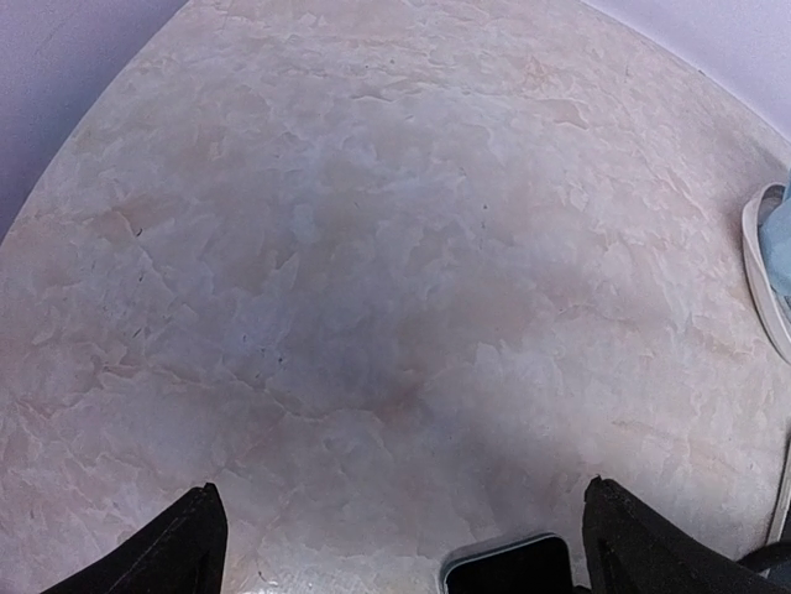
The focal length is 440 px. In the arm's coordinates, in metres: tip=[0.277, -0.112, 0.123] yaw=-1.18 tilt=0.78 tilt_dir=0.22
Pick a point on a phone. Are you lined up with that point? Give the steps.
Phone: pixel (528, 566)
Where the gripper would land if lowered vertically: (363, 473)
Gap right in the image ≈ 0.088 m
Gap up in the image ≈ -0.060 m
Image right, in the arm's axes = (cos(yaw), sin(yaw)) = (cos(-1.18), sin(-1.18)) = (0.381, -0.925)
Image up, in the arm's axes = (-sin(yaw), cos(yaw)) = (0.925, 0.381)
Move = gap right × image right + gap up × image up = 0.088 × (0.381, -0.925) + (-0.060) × (0.925, 0.381) = (-0.022, -0.104) m
New position = tip + move = (0.277, -0.112) + (-0.022, -0.104) = (0.255, -0.216) m
Length of the move = √((-0.022)² + (-0.104)²) = 0.106 m
Lined up (within 0.02 m)? 0.106 ≥ 0.02, so no
